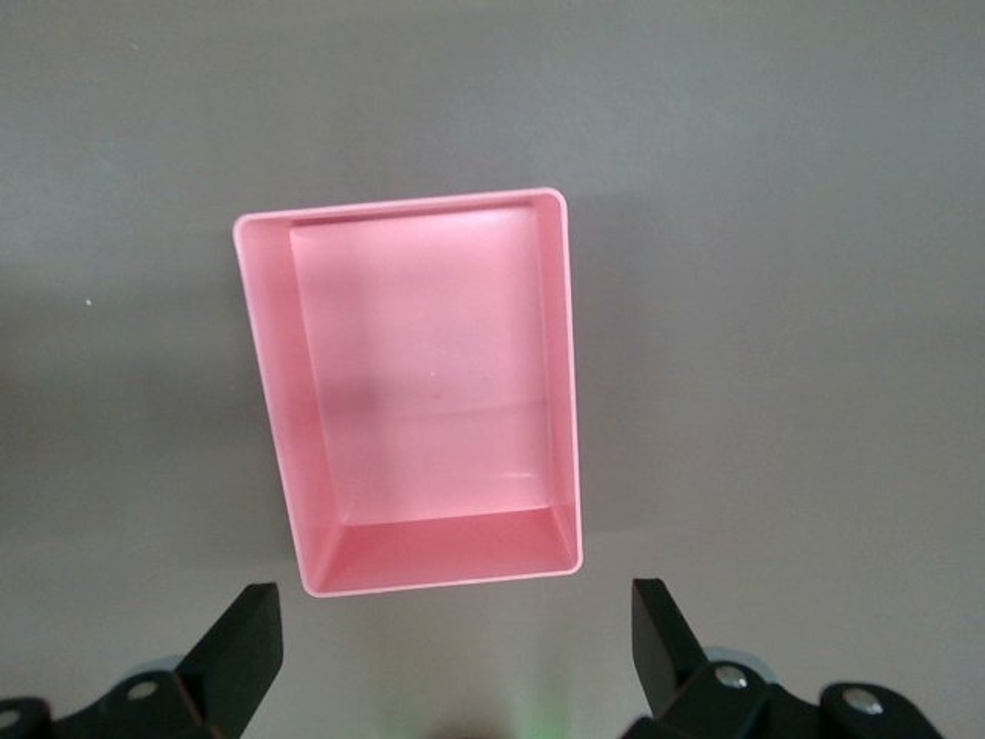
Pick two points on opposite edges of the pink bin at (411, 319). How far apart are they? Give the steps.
Real size ≈ 24.3 cm
Edge pixels: (268, 407), (573, 379)
Apparent size = √((573 - 268)² + (407 - 379)²) = 306 px
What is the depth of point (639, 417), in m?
0.580
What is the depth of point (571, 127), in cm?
50.6
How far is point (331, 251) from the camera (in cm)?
52.8
